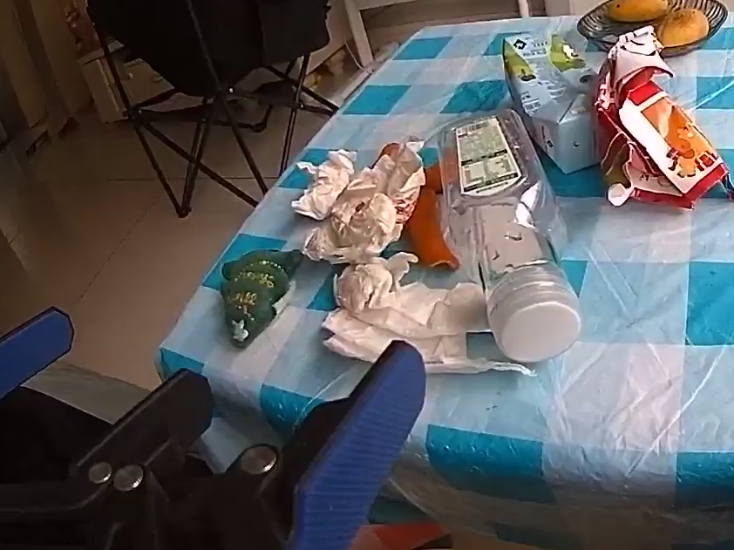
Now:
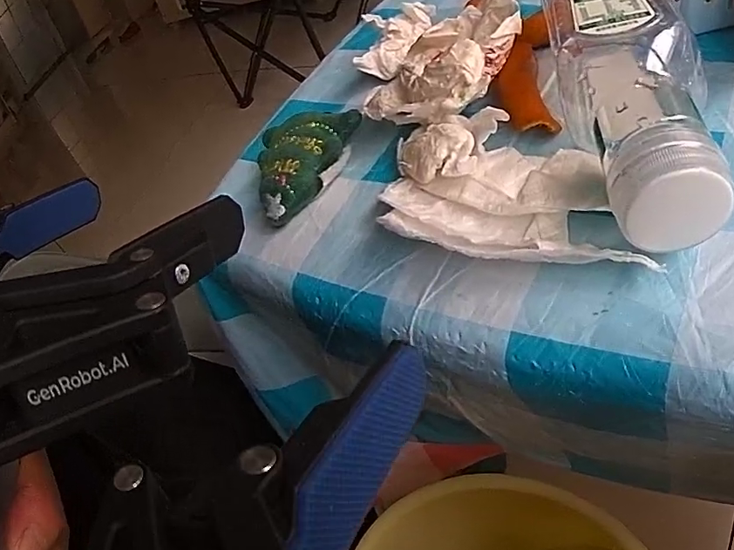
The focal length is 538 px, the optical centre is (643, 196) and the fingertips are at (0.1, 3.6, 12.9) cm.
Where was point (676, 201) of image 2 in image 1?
[535, 326]
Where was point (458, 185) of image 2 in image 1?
[382, 314]
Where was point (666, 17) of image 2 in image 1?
[530, 177]
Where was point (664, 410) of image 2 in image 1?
[544, 478]
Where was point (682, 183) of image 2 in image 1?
[538, 313]
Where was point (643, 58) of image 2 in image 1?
[512, 214]
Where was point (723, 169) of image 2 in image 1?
[569, 300]
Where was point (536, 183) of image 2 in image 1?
[440, 312]
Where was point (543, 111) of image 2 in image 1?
[445, 250]
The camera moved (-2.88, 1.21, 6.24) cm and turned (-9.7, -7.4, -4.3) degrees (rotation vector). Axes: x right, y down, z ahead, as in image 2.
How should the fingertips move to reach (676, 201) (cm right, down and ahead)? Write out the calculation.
Match in image 1: (535, 326)
Lens distortion: small
Without the rotation = (535, 326) rotated by (9.7, 7.4, 4.3) degrees = (602, 226)
Shift in x = 602 − 676 = -74 px
Pixels from centre = 602 − 643 = -41 px
Depth = (focal length × move right − pixels from centre × move ahead) ÷ shift = (538 × (-2.88) − (-41) × 6.24) ÷ (-74) = (-1549.44 − (-255.84)) ÷ (-74) = -1293.6 ÷ (-74) = 17.5 cm
Right of the camera = (x − centre x) × depth ÷ focal length = (676 − 643) × 17.5 ÷ 538 = 1.1 cm
Down from the camera = (y − centre y) × depth ÷ focal length = (201 − 196) × 17.5 ÷ 538 = 0.2 cm
Offset = (right, down, depth) − fingertips = (1.1, 0.2, 17.5) − (0.1, 3.6, 12.9) = (1.0, -3.4, 4.6) cm
Between the fingers? no
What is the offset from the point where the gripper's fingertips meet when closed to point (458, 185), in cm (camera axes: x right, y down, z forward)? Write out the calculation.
Match in image 1: (382, 314)
Lens distortion: too large to triangulate
Depth by eye ≈ 20.3 cm
Right of the camera ≈ -7.3 cm
Down from the camera ≈ -0.5 cm
Offset = (right, down, depth) − fingertips = (-7.3, -0.5, 20.3) − (0.1, 3.6, 12.9) = (-7.4, -4.1, 7.4) cm
Between the fingers? no
